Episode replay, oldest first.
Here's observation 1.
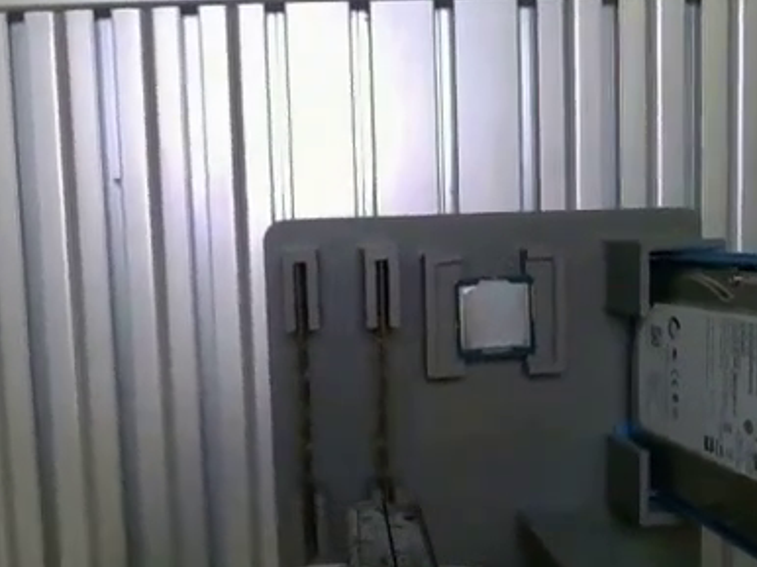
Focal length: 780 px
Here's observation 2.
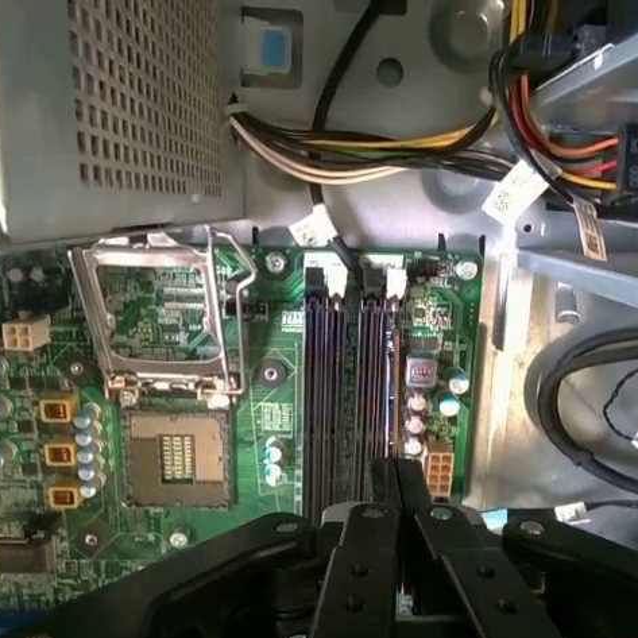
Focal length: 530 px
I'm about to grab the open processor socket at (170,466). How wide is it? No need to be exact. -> 4 centimetres.
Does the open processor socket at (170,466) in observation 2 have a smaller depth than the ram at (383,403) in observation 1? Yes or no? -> Yes.
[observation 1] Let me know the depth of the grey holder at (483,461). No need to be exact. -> 37 centimetres.
